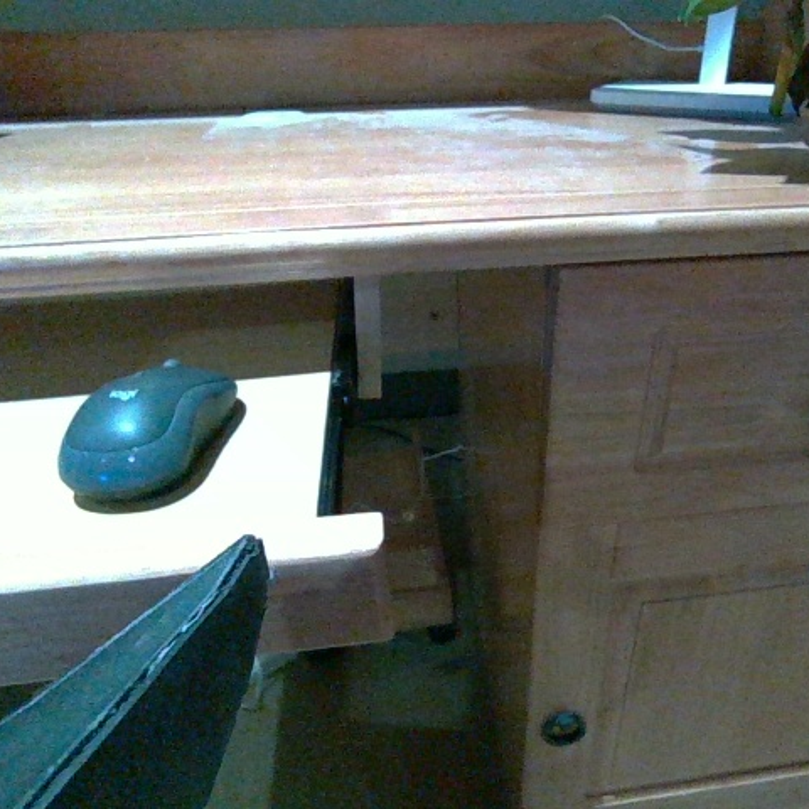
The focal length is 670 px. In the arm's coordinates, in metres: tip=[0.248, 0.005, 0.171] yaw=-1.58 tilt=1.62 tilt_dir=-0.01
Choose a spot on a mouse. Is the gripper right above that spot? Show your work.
Mouse: pixel (147, 432)
Spot straight below the gripper: (530, 677)
Offset right in the image: about -0.145 m
Offset up in the image: about 0.157 m
Image right, in the arm's axes = (cos(yaw), sin(yaw)) = (cos(-1.58), sin(-1.58)) = (-0.009, -1.000)
Image up, in the arm's axes = (-sin(yaw), cos(yaw)) = (1.000, -0.009)
Move = offset right * image right + offset up * image up = -0.145 * (-0.009, -1.000) + 0.157 * (1.000, -0.009) = (0.158, 0.144) m
New position = tip + move = (0.248, 0.005) + (0.158, 0.144) = (0.406, 0.149) m
Distance to move = sqrt(0.158^2 + 0.144^2) = 0.214 m
Lined up (within 0.02 m)? 0.214 >= 0.02, so no
